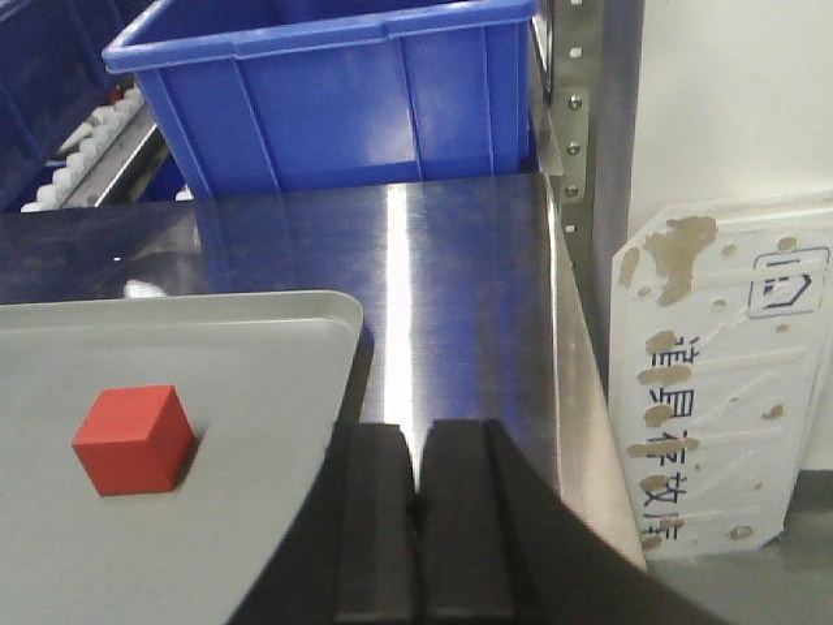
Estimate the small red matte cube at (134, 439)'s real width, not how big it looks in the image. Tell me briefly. Somewhere near 5.5 centimetres.
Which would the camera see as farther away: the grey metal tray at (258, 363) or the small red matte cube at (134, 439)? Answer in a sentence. The grey metal tray is farther.
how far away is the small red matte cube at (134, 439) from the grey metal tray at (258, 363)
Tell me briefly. About 9.7 centimetres, straight-line.
